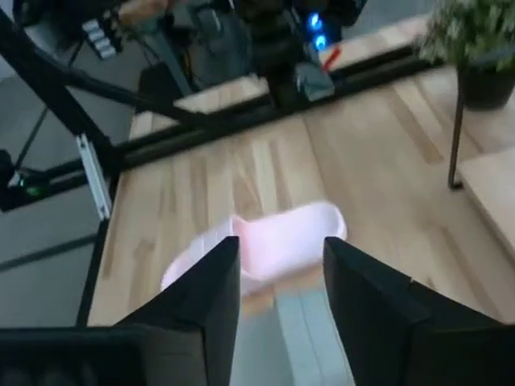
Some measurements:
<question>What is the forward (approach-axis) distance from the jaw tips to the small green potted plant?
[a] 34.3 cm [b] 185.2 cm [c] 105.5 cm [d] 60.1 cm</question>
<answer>a</answer>
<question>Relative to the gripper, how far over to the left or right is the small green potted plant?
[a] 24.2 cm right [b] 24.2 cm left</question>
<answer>a</answer>
